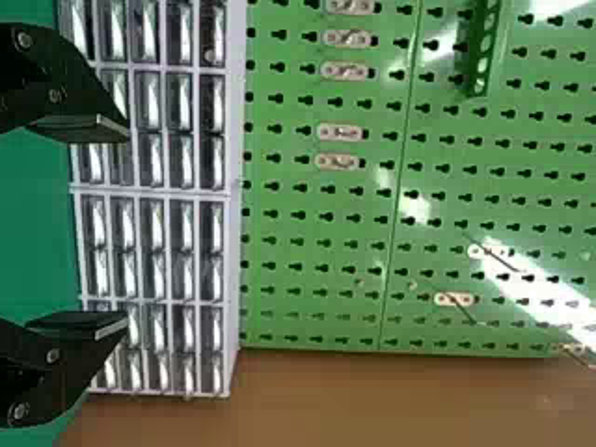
Relative to the camera, pixel column 459, row 408 sits at a depth of 75.3 centimeters.
Comparing how far pixel column 341, row 185 and pixel column 90, row 263 are from the camera, the farther is pixel column 341, row 185.
From the lens, pixel column 250, row 19 is about 71.2 centimeters away.
The picture puts pixel column 153, row 226 at a depth of 62.2 centimeters.
Judging by eye, pixel column 209, row 315 is 67.0 centimeters from the camera.
In this image, the depth of pixel column 345, row 38 is roughly 71.9 centimeters.
